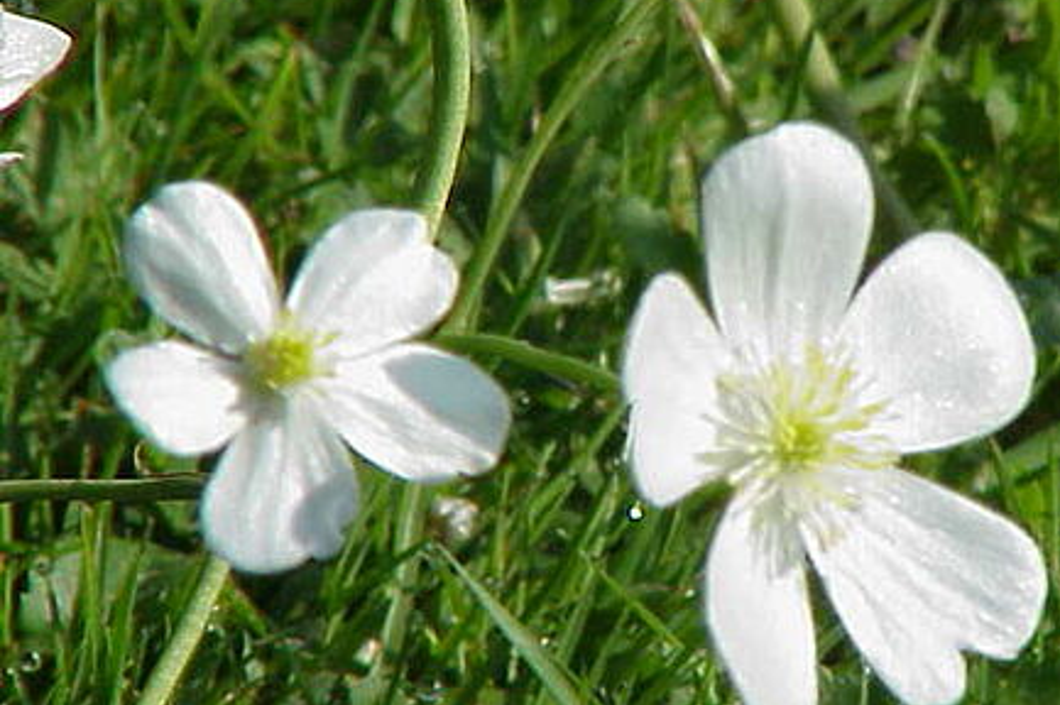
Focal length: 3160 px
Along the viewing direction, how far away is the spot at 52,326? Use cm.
about 18.7 centimeters
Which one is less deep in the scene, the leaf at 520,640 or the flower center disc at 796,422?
the flower center disc
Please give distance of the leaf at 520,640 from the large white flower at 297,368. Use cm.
about 3.4 centimeters
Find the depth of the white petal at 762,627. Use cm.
about 12.7 centimeters
